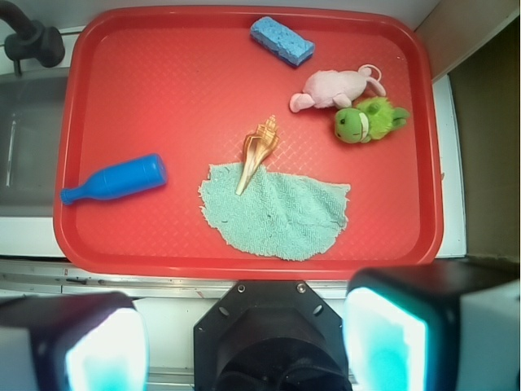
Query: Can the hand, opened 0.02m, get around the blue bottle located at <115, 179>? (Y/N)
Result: N.
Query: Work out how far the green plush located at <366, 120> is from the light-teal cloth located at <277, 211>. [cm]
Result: Around 12.8cm, point to point.
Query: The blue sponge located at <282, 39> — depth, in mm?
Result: 285mm.
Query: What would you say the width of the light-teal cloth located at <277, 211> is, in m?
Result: Approximately 0.089m.
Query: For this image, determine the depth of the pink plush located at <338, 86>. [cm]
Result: Looks like 26.9cm.
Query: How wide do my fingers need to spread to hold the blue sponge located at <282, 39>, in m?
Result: Around 0.032m, I'd say.
